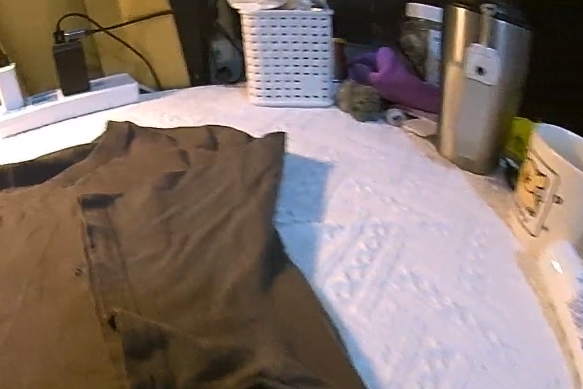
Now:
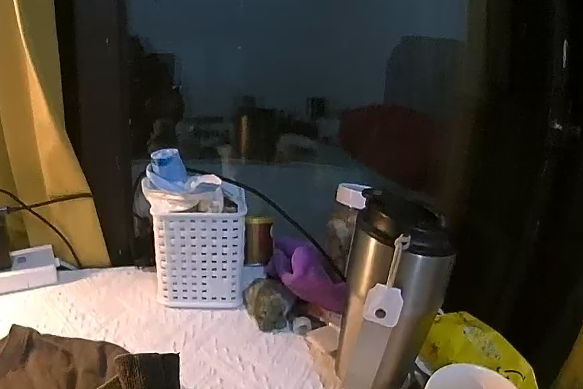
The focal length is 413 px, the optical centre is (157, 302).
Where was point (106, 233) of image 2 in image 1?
[186, 54]
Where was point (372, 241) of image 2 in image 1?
[460, 10]
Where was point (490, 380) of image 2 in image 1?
[580, 144]
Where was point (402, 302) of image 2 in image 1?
[497, 62]
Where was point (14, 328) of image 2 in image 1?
[110, 124]
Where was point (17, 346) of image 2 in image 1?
[117, 137]
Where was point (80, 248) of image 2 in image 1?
[161, 67]
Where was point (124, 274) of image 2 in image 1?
[208, 90]
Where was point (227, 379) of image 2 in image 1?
[341, 151]
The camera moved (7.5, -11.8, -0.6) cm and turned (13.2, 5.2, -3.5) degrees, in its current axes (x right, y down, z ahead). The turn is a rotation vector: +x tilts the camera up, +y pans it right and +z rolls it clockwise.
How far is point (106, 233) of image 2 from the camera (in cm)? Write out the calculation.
In image 1: (186, 54)
Lens distortion: too large to triangulate
Estimated depth: about 53.9 cm
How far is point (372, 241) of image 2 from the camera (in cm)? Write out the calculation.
In image 1: (460, 10)
Lens distortion: too large to triangulate
Estimated depth: about 26.4 cm
